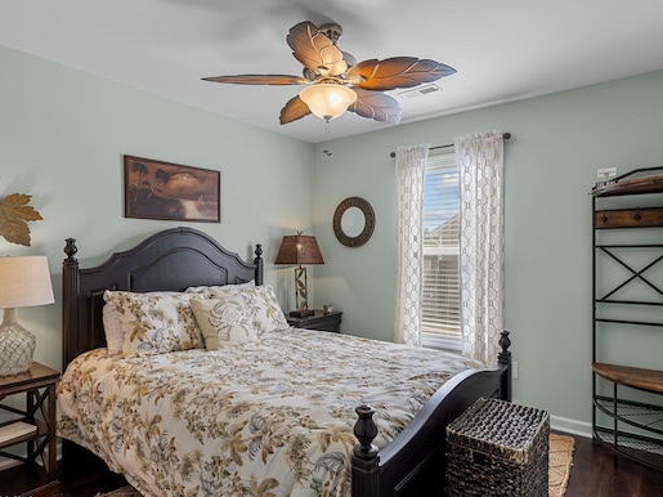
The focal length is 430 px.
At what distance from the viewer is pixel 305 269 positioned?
15.9 feet

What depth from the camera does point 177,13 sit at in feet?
7.68

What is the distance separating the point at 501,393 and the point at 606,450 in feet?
3.51

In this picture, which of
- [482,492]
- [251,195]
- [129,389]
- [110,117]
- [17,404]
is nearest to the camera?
[482,492]

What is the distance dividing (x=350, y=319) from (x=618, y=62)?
317cm

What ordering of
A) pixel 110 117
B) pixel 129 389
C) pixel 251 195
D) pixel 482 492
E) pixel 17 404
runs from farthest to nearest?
pixel 251 195 → pixel 110 117 → pixel 17 404 → pixel 129 389 → pixel 482 492

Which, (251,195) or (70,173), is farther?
(251,195)

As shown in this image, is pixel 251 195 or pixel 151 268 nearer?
pixel 151 268

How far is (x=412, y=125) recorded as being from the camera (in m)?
4.25

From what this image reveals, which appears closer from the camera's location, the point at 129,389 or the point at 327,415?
the point at 327,415

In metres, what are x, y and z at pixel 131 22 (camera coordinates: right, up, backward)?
(-1.11, 1.26, -2.43)

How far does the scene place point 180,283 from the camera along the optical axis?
3.51 metres

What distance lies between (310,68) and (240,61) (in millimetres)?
964

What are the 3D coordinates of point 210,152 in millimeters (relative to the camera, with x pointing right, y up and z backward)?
(-1094, 866, -3929)

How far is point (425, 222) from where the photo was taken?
4162 millimetres

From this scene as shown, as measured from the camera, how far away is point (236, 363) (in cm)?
255

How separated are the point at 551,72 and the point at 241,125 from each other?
8.81ft

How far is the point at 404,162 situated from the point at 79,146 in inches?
108

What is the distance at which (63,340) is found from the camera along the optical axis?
9.39 feet

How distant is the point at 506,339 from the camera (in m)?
2.67

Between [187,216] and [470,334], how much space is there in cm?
264

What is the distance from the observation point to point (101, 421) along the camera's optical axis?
2396 mm

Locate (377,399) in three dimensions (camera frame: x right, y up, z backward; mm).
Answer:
(207, -674, -1922)
